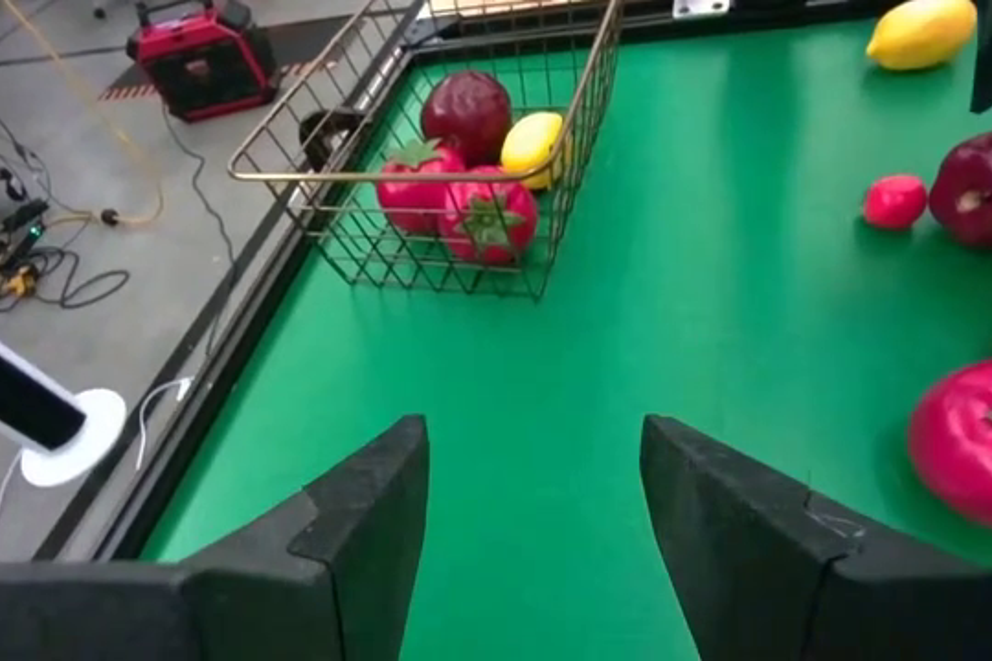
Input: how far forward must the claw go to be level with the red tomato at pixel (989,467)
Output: around 10.3 cm
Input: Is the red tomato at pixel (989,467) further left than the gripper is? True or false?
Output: false
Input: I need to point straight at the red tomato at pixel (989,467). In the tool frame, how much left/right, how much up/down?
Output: right: 18.8 cm and down: 7.2 cm
